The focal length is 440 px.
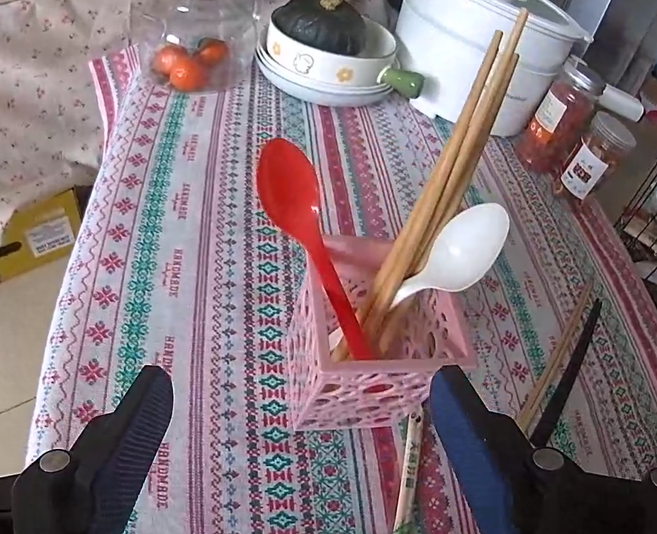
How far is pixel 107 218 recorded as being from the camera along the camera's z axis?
1.040ft

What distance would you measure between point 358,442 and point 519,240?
27.9cm

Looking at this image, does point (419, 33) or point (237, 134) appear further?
point (419, 33)

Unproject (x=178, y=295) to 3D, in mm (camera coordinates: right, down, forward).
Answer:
(-105, 20, 294)

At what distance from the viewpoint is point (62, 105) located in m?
0.514

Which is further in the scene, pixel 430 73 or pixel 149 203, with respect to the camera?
pixel 430 73

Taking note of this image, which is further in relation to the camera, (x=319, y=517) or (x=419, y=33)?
(x=419, y=33)

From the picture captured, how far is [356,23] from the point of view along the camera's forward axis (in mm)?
439

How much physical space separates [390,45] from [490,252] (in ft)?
1.258

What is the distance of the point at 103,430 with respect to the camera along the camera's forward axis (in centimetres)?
7.8

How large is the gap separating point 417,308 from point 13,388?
580mm

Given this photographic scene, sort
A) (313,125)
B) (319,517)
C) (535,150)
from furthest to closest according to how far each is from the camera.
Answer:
(535,150) → (313,125) → (319,517)

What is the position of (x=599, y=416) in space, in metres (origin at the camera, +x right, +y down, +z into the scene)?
(0.236, 0.129, 0.308)

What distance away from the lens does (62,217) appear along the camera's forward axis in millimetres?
572

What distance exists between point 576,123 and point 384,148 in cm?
24.5

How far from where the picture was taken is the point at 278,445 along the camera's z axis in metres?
0.249

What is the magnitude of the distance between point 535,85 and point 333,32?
25.1 centimetres

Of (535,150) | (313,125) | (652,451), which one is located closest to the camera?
(652,451)

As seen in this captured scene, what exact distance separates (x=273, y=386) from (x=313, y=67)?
0.328 metres

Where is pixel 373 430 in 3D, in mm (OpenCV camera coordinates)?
(30, 106, 269)

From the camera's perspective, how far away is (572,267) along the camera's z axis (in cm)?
41.9

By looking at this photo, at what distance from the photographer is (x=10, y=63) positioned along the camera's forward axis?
0.405 meters

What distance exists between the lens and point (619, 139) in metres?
0.394
